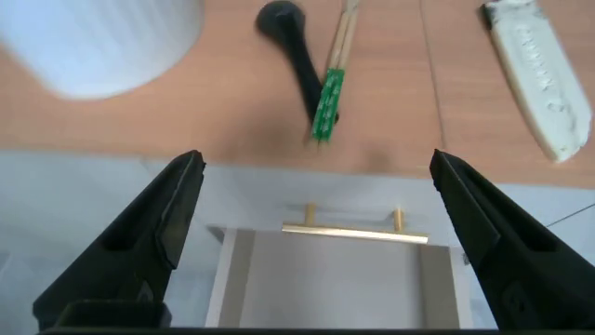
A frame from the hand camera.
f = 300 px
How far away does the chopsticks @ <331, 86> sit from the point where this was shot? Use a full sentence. Relative to the camera, the chopsticks @ <331, 86> sit at a depth of 250 millimeters.
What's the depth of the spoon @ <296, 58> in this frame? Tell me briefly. Measured from the camera, the spoon @ <296, 58> is 264 millimeters away.
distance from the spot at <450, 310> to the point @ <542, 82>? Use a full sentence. Between the spot at <450, 310> and the point @ <542, 82>, the distance is 342 millimeters.
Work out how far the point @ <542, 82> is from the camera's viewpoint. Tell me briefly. From the lens, the point @ <542, 82> is about 243 millimeters away.
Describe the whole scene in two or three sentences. A wooden surface holds several items, including a dark spoon-like utensil, a pair of thin sticks with green patterned ends, a white rounded object and a pale elongated object. Below its front edge is an open drawer with a gold-coloured bar handle. Two black gripper fingers reach in from the lower left and lower right.
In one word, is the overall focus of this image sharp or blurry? Blurry
